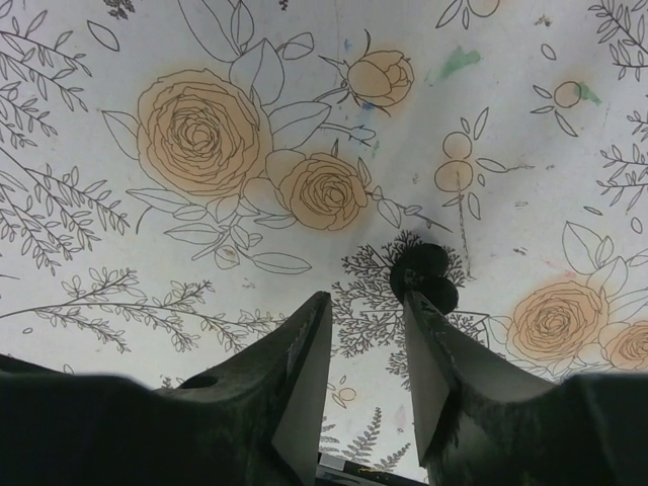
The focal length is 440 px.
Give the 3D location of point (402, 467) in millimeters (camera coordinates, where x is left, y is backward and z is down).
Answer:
(-38, -206, 108)

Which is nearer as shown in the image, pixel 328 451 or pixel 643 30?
pixel 643 30

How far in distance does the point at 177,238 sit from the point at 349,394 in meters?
0.094

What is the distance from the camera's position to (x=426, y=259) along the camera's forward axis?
15.0 cm

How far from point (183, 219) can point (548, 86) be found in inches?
4.85

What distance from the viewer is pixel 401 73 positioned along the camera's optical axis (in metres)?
0.127

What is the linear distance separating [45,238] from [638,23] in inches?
7.78

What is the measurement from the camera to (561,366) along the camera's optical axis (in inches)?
6.91

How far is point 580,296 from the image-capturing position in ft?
0.523

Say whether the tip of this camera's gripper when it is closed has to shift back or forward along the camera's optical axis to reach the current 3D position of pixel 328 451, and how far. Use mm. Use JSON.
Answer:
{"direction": "forward", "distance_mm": 53}

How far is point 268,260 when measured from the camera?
15.7cm

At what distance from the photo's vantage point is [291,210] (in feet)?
0.485

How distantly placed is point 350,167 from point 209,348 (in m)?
0.091

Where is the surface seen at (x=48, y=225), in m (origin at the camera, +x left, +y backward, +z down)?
(0.090, -0.154, -0.006)

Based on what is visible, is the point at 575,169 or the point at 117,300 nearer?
the point at 575,169

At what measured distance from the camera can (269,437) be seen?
0.207 ft

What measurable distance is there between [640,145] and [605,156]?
1.1 centimetres

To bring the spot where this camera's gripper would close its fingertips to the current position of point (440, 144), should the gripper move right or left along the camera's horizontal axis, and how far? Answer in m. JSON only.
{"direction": "right", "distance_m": 0.022}

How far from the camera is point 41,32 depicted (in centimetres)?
12.7

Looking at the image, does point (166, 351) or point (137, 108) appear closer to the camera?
point (137, 108)

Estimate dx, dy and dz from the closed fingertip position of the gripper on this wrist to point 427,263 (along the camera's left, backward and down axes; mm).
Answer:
(-21, -2, -13)

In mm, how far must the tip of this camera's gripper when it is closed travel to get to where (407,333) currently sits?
17

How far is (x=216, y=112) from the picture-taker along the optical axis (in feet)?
0.442

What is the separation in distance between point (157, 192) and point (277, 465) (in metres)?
0.104

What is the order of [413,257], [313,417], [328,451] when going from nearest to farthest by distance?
[313,417] → [413,257] → [328,451]

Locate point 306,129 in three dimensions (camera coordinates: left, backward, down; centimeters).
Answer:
(0.5, -13.6, -3.5)

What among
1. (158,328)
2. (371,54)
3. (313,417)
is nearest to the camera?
(313,417)
